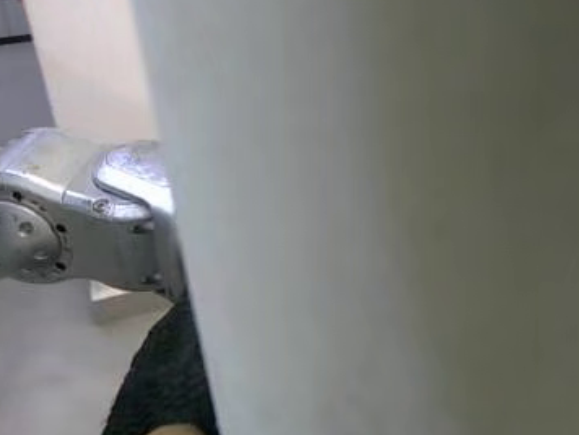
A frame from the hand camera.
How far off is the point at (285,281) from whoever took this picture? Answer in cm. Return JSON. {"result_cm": 6.2}
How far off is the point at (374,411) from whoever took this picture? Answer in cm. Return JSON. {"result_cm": 6.4}
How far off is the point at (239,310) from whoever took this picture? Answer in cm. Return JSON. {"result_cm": 6.7}
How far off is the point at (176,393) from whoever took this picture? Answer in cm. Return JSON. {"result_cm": 7.7}
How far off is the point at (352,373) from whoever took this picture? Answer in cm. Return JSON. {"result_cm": 6.3}
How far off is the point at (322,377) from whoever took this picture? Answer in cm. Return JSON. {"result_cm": 6.4}
